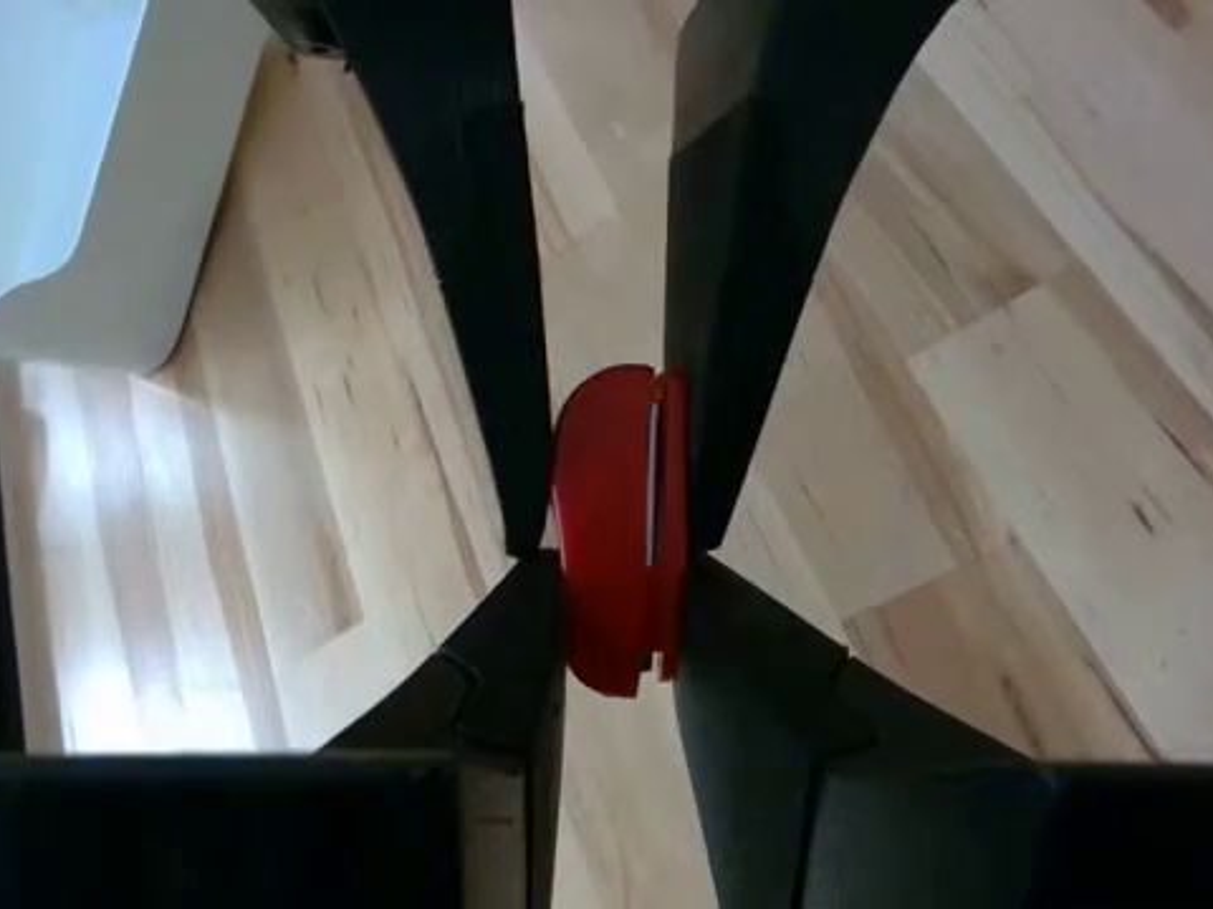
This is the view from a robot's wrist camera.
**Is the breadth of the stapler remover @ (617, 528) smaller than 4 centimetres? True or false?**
True

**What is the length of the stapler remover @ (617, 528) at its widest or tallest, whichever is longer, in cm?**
4.0 centimetres

